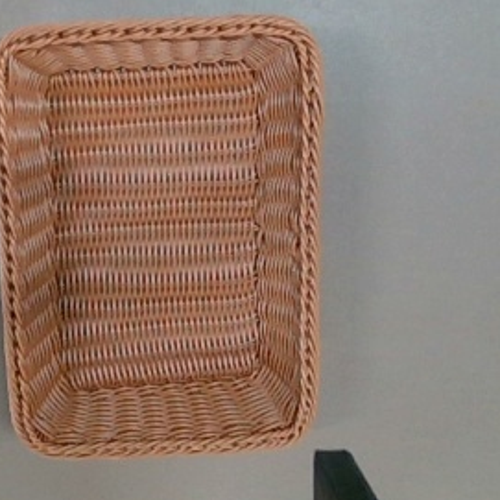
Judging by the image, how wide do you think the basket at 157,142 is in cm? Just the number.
24.1
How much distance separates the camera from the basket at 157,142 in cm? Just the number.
59.0
